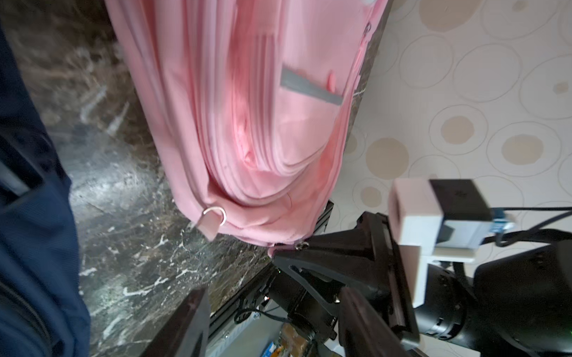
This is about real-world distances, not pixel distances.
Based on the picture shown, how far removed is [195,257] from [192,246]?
20mm

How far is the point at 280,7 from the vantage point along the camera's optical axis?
0.101 metres

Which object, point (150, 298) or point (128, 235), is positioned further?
point (150, 298)

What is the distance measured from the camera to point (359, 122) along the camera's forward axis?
2.126 feet

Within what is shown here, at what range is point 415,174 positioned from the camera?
2.008 feet

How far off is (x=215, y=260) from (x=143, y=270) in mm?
106

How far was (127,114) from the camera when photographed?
0.148 meters

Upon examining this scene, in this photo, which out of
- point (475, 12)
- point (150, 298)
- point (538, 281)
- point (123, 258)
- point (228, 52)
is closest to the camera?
point (228, 52)

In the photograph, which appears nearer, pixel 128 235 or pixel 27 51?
pixel 27 51

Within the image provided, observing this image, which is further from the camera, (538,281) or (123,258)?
(123,258)

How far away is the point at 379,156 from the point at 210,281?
0.512 metres

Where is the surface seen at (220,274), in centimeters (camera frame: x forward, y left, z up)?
(34.0, 9.4, -12.8)

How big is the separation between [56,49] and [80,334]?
162mm

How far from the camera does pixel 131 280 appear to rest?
8.25 inches

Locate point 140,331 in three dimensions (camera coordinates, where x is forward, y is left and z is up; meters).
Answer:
(0.249, 0.154, -0.151)

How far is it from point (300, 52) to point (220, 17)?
0.078 metres

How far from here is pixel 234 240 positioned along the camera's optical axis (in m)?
0.334

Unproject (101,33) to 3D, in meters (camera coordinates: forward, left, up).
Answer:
(0.120, 0.102, 0.074)

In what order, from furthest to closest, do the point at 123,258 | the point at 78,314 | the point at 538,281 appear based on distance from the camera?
the point at 123,258
the point at 538,281
the point at 78,314

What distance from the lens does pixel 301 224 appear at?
0.221 meters

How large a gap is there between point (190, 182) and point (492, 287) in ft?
0.736

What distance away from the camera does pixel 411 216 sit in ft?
0.460

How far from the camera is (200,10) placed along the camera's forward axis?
8.6cm
